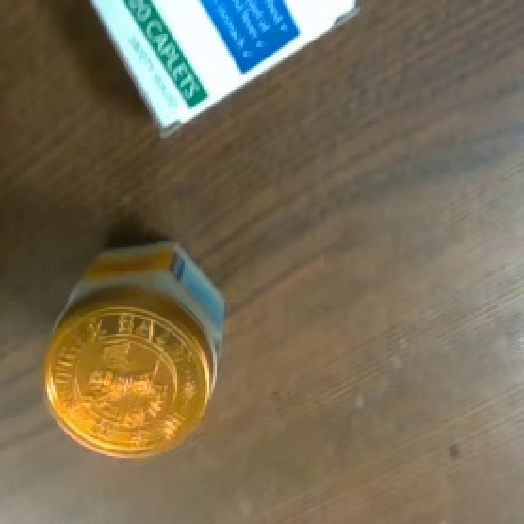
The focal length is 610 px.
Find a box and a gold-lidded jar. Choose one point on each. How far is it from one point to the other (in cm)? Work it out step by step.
Box: at (196, 46), depth ≈ 12.9 cm
Gold-lidded jar: at (138, 332), depth ≈ 13.3 cm
Difference in the image plane ≈ 6.2 cm
Depth difference = 13.3 − 12.9 = 0.4 cm
Distance = √(difference in the image plane² + depth difference²) = √(6.2² + 0.4²) = 6.2 cm
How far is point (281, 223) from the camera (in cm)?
17.5
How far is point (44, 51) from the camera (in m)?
0.160
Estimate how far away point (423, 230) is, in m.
0.174
